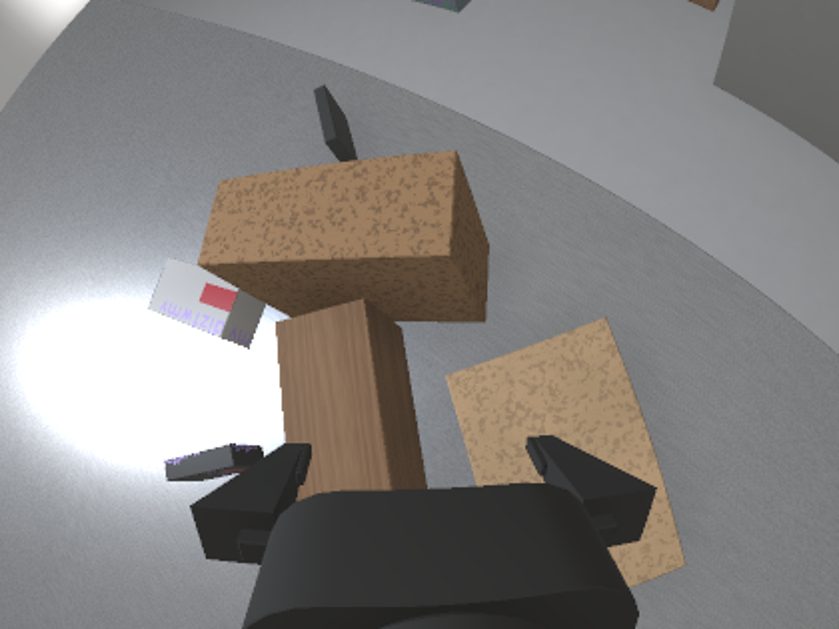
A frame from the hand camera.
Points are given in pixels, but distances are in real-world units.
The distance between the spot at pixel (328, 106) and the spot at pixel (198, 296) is 18.5 centimetres.
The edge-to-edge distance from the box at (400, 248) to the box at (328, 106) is 7.0 centimetres.
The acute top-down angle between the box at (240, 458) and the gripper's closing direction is 14°.
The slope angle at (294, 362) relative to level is 0°.
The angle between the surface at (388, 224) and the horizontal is 0°.
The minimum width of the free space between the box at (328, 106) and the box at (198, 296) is 12.0 centimetres.
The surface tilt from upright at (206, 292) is 90°.
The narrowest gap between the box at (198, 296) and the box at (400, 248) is 2.6 centimetres.
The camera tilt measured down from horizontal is 67°.
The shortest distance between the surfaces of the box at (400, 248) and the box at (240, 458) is 10.2 centimetres.
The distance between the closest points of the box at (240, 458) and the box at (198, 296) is 7.9 centimetres.
